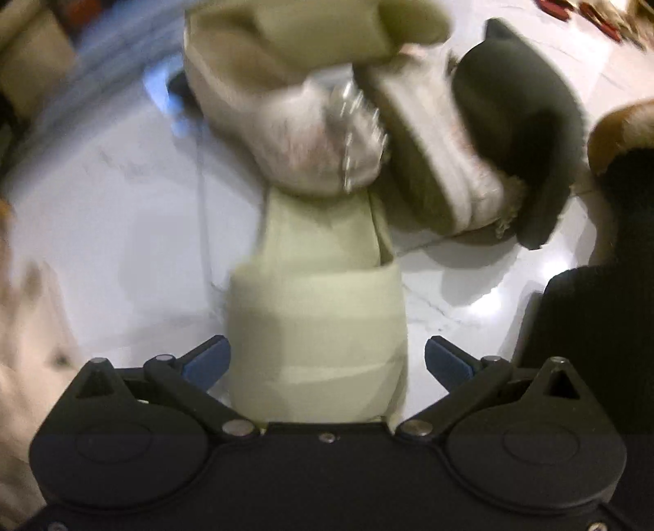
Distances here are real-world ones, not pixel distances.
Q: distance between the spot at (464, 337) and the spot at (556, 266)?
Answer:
About 106mm
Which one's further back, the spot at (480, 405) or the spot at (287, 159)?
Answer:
The spot at (287, 159)
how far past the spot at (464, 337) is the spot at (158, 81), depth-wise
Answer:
About 198mm
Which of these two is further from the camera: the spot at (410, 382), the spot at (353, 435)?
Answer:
The spot at (410, 382)
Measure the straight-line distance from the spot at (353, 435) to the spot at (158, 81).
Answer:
About 561mm
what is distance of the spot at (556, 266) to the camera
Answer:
About 196mm
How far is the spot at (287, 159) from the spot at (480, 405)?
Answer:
About 196mm
